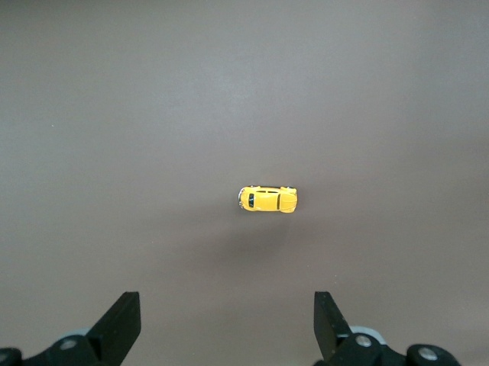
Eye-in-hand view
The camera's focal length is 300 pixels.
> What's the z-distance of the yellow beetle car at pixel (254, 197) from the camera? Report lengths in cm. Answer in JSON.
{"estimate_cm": 54.4}
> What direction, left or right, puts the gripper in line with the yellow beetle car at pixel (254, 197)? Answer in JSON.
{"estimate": "right"}
